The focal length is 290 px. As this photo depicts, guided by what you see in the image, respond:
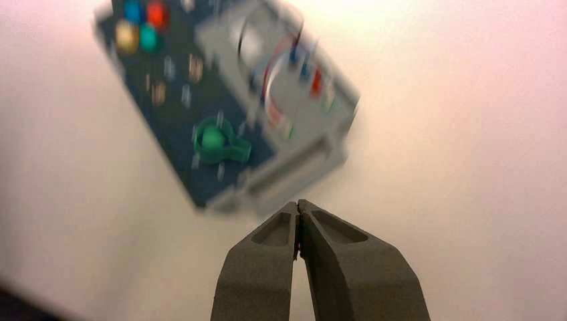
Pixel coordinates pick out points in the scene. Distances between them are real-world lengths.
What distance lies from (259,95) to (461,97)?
281 mm

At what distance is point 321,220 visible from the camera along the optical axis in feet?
0.366

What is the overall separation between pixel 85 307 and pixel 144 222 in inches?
5.22

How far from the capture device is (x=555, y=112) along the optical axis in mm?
372

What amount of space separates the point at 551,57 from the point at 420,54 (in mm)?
172

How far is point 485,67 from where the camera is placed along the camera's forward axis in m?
0.396

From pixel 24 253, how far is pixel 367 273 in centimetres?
52.3

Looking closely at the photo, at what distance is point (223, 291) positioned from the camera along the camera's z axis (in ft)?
0.228

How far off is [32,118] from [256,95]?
15.38 inches

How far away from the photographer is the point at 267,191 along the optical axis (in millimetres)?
314

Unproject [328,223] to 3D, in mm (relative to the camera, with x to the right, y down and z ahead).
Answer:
(17, 24, 107)

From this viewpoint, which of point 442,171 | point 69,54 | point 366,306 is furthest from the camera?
point 69,54

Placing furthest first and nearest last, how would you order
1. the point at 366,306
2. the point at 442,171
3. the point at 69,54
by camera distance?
the point at 69,54, the point at 442,171, the point at 366,306

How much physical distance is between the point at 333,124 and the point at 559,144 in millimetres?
305

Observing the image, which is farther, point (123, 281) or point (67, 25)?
point (67, 25)

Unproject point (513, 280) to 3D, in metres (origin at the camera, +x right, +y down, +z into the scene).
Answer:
(0.274, 0.144, 0.334)

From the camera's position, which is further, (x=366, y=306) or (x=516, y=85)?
(x=516, y=85)

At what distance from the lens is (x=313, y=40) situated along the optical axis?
0.435 m

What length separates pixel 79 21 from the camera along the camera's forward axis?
0.487 metres

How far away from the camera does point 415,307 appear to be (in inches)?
2.75

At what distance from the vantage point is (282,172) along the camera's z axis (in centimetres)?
31.5

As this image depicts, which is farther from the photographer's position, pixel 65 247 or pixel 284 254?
pixel 65 247

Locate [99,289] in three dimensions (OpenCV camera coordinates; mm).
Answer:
(-246, 178, 381)
